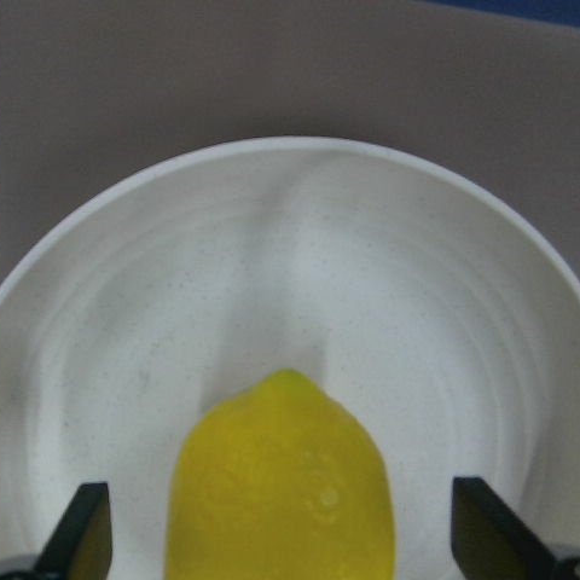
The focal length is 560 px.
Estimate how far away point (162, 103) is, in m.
0.166
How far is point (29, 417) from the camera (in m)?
0.171
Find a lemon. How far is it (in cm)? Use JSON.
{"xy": [279, 498], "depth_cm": 12.5}
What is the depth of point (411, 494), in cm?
18.6
